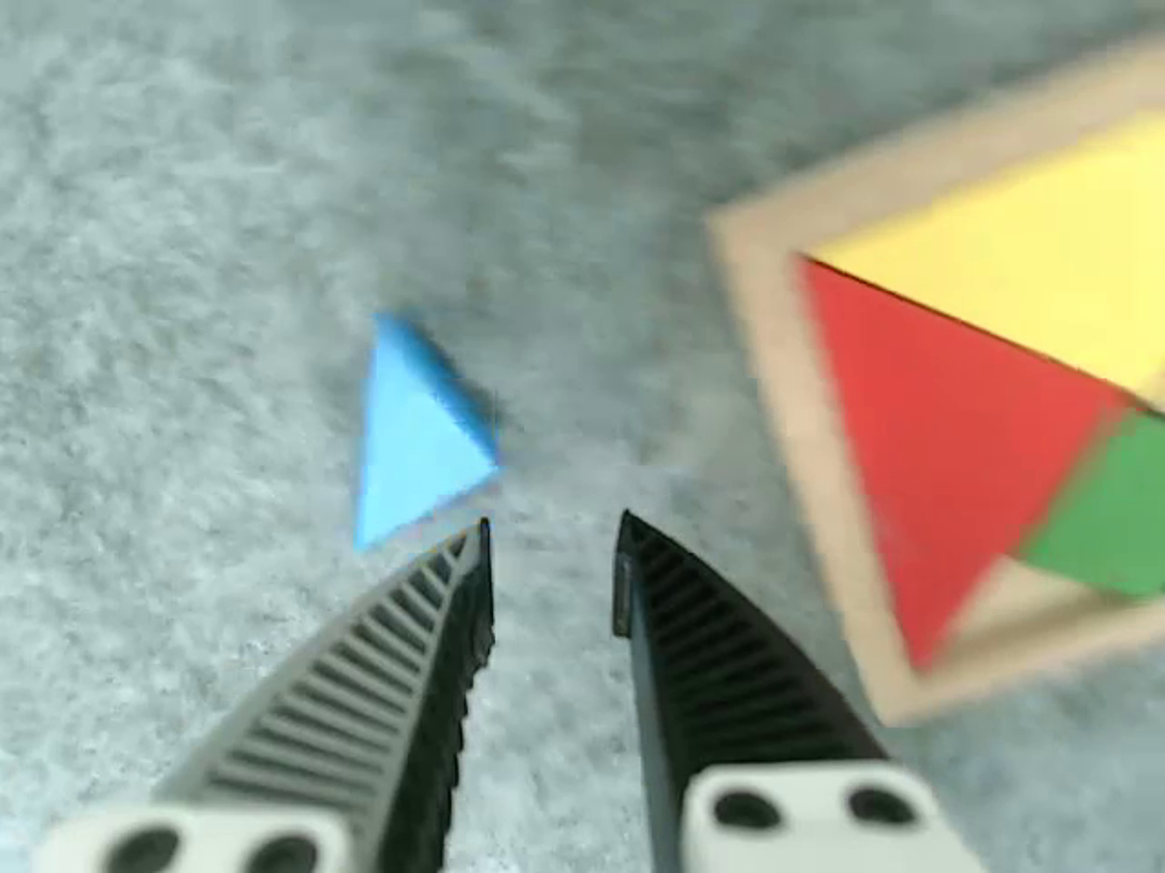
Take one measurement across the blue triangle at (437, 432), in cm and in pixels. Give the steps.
Actual span: about 2.5 cm
Endpoints: (363, 429), (497, 436)
Span in the image = sqrt((497 - 363)^2 + (436 - 429)^2) = 134 px
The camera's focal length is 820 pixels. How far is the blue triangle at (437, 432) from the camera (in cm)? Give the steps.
Depth = focal length * actual span / span in the image = 820 * 2.5 / 134 = 15.3 cm
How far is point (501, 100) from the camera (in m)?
0.13
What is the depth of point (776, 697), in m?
0.09
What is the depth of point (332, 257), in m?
0.14
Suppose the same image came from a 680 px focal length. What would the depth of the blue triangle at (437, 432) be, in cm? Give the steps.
Depth = focal length * actual span / span in the image = 680 * 2.5 / 134 = 12.7 cm
